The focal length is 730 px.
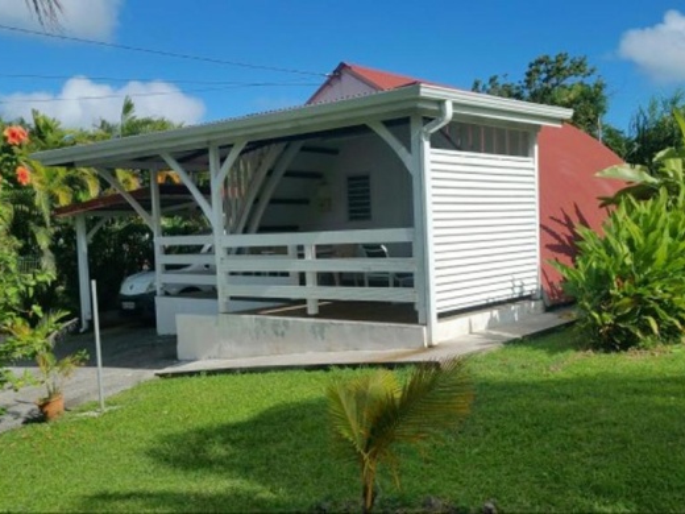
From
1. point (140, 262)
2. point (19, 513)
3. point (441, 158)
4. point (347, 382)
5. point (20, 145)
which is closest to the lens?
point (347, 382)

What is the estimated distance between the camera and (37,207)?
54.7 ft

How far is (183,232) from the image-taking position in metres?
19.0

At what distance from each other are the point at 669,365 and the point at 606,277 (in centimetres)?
124

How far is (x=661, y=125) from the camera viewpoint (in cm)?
1767

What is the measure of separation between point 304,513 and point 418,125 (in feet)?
17.1

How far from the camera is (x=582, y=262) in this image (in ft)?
25.5

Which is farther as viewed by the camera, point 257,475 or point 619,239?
point 619,239

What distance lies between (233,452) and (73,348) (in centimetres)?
964

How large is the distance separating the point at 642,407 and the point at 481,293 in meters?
4.05

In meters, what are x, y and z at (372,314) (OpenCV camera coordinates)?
(0.41, 0.78, 9.95)

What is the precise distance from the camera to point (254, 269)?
33.9 ft

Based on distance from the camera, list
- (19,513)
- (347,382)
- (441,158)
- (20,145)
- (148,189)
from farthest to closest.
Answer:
(148,189) → (441,158) → (20,145) → (19,513) → (347,382)

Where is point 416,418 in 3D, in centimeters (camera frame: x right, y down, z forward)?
(37, 79, 355)

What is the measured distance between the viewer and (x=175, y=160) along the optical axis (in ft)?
38.9

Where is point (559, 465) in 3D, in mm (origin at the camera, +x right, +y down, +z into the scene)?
(1345, 1297, 4457)

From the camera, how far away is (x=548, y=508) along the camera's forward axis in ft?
12.8

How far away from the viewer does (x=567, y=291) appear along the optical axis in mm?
8147

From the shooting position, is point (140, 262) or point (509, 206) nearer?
point (509, 206)

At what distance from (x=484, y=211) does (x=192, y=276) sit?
546 cm

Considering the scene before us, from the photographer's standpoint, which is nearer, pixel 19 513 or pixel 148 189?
pixel 19 513

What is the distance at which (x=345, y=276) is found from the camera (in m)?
12.7

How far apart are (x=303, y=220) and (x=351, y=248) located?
63.4 inches
